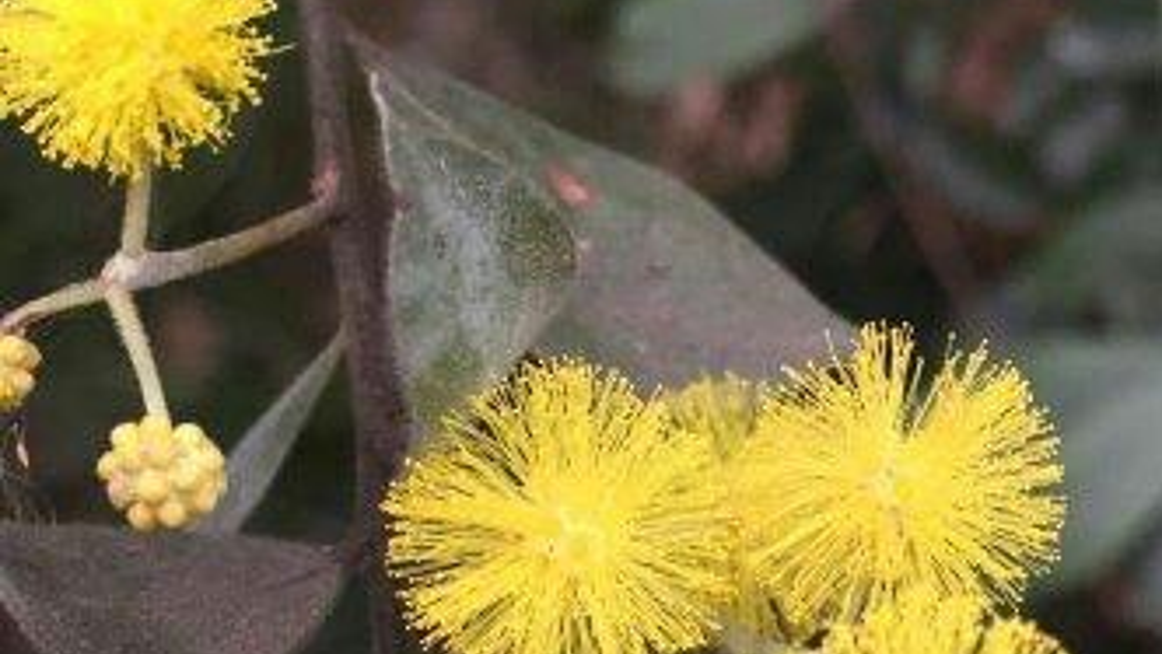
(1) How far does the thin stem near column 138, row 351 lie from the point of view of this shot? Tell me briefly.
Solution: 147 mm or so.
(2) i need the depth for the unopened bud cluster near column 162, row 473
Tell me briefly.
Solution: Depth: 146 mm.
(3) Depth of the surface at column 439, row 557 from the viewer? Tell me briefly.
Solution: It's 149 mm away.
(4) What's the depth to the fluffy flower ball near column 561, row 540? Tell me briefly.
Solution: 150 mm, roughly.
